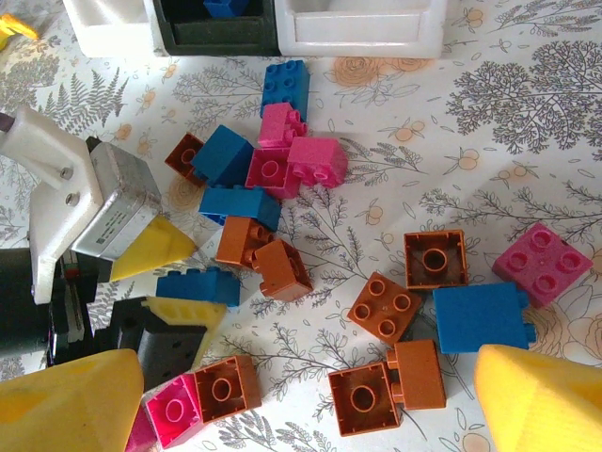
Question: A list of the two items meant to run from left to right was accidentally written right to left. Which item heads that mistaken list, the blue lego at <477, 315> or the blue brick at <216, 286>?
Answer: the blue lego

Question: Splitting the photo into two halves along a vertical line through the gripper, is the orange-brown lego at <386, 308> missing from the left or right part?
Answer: left

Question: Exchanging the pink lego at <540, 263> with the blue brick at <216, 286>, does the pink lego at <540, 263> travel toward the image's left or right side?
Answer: left

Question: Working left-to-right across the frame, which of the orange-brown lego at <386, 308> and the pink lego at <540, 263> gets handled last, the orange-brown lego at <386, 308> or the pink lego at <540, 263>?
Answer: the pink lego

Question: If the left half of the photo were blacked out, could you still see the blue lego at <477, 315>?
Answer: yes

